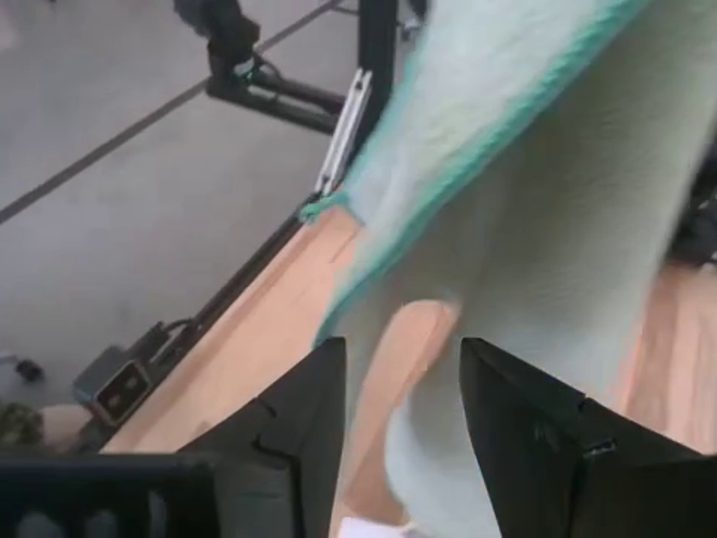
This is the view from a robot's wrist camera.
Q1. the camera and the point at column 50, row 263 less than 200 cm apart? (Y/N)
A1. Y.

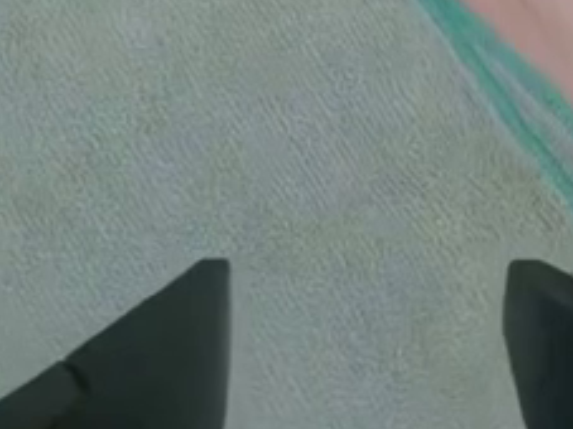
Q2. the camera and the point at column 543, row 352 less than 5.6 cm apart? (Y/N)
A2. N.

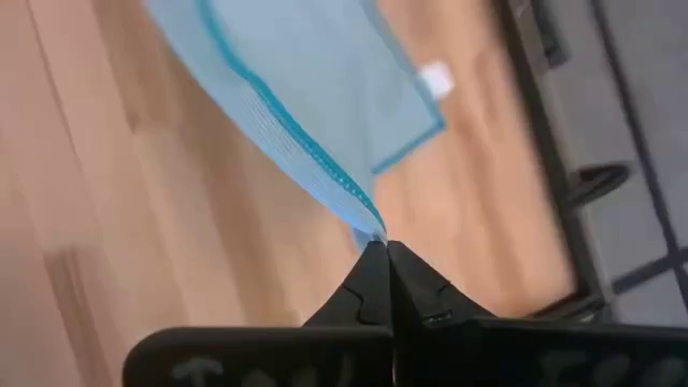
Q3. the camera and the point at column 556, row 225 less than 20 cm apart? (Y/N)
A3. N.

